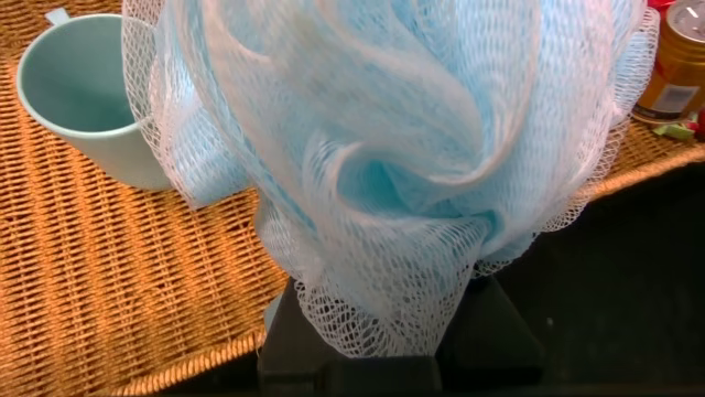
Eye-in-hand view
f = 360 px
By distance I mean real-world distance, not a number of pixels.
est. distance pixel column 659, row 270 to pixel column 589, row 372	0.11 metres
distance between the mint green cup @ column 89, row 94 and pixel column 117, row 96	0.02 metres
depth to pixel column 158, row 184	0.25 metres
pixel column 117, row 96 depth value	0.24 metres
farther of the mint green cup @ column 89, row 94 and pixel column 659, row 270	Pixel column 659, row 270
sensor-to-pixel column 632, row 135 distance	0.33 metres
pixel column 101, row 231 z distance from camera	0.25 metres
